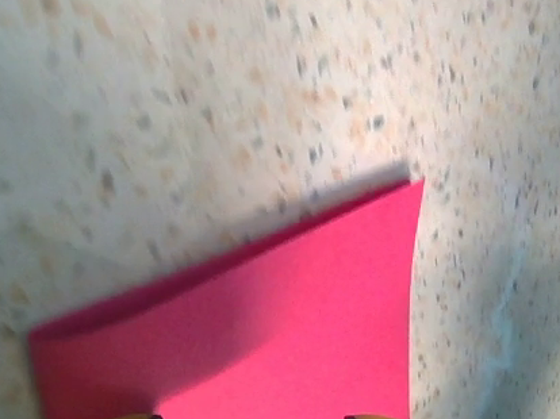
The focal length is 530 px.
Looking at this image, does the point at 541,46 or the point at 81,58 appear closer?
the point at 81,58

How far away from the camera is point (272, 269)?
0.104 metres

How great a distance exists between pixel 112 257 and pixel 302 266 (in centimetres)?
4.3

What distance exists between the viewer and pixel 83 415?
3.16 inches

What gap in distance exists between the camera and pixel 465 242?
0.157 meters

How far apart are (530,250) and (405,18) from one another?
110 millimetres

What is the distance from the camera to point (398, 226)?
0.430 ft

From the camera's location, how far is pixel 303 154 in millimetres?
105

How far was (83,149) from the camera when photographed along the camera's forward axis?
0.074 metres

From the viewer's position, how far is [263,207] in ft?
0.327

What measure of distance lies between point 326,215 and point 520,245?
102 millimetres

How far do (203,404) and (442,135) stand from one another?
0.291 ft

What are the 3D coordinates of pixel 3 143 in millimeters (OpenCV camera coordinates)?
(-36, -9, 67)

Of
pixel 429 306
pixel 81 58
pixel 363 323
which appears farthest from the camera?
pixel 429 306

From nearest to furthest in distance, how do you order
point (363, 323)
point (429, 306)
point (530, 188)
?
point (363, 323)
point (429, 306)
point (530, 188)

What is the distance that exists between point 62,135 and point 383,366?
0.102 metres

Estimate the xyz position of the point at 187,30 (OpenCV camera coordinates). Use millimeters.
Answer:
(-14, -28, 83)

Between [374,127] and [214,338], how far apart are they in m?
0.057

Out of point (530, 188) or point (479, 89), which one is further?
point (530, 188)

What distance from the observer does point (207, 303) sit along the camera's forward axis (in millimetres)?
94

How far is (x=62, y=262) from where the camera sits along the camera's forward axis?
0.074 m

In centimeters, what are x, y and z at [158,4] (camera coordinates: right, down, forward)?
(-1.8, -3.0, 7.9)
